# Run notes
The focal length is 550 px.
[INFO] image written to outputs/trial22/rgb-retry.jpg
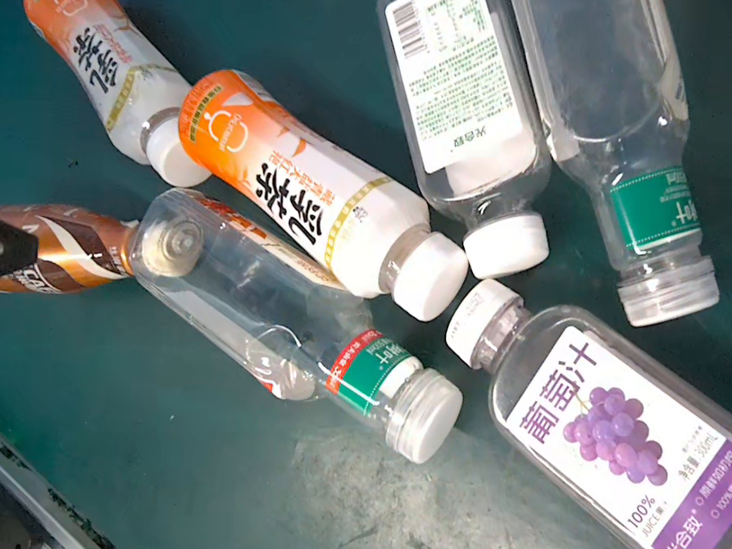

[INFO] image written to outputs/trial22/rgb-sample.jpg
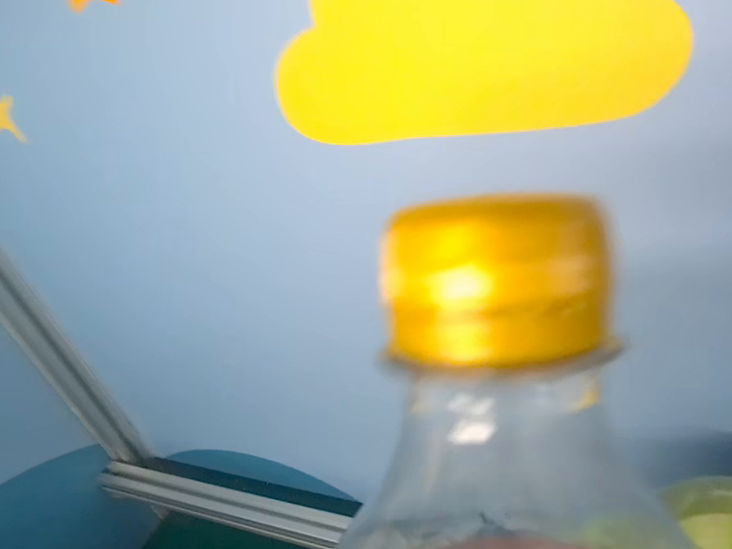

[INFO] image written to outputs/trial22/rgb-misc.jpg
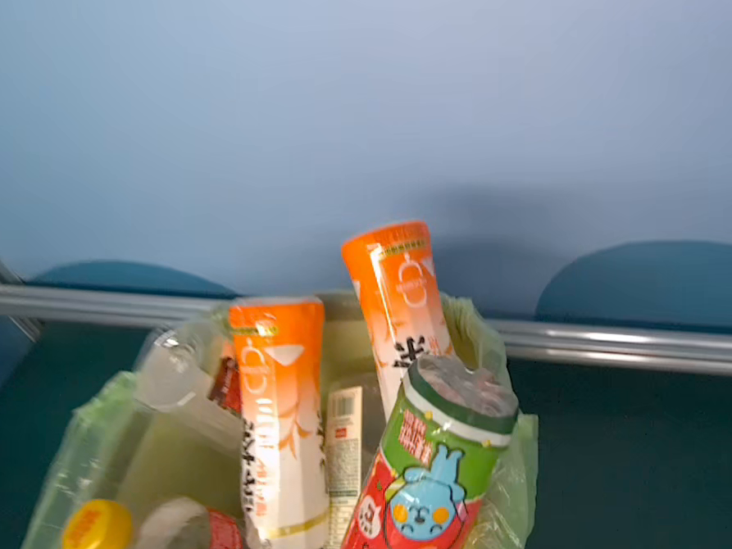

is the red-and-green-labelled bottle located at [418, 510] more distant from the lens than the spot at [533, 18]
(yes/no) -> No.
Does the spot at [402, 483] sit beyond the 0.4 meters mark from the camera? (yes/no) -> No.
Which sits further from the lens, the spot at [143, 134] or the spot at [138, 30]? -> The spot at [143, 134].
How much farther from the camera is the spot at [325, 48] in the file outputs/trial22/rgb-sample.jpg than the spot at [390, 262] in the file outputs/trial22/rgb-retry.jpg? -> 0.075 meters.
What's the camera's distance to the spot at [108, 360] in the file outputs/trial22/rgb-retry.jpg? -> About 0.433 meters.
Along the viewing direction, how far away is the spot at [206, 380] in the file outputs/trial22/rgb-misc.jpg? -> About 0.365 meters.
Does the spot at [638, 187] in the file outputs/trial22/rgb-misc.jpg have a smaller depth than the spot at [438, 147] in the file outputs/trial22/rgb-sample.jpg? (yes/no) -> No.
